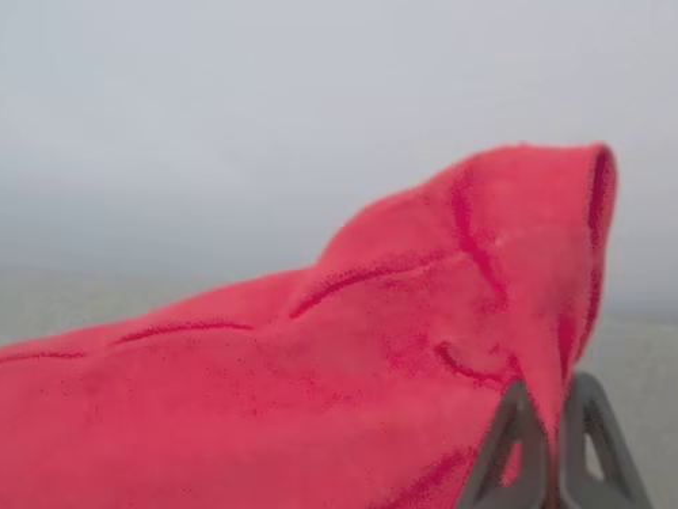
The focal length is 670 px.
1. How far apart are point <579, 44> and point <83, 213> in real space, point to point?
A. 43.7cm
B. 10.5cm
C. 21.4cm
A
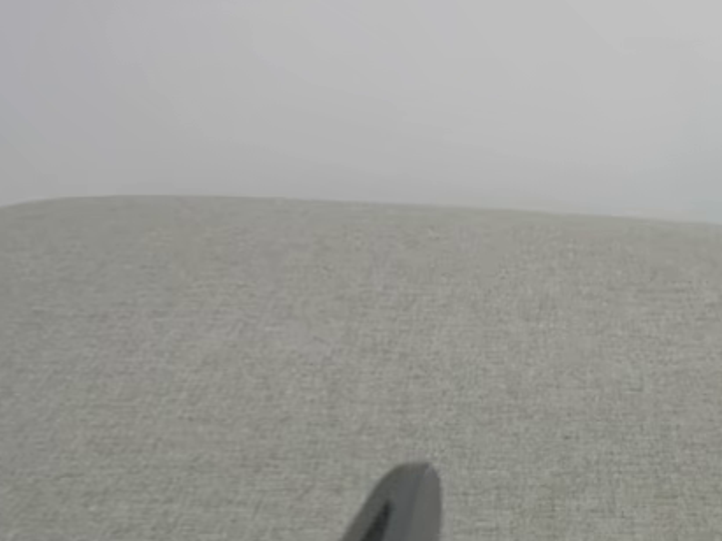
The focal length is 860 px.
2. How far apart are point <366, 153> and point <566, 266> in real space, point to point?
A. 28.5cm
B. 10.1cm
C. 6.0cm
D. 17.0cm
A
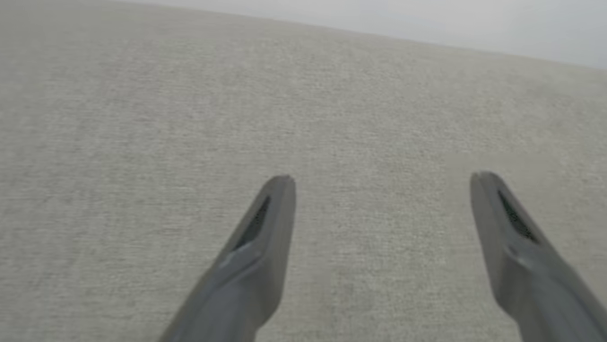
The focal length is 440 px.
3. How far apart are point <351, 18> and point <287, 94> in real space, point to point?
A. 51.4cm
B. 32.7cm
B
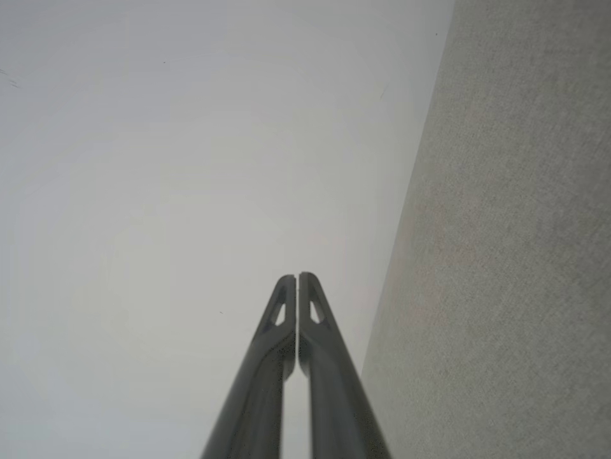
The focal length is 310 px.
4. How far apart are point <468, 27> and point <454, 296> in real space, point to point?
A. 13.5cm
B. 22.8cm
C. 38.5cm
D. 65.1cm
B
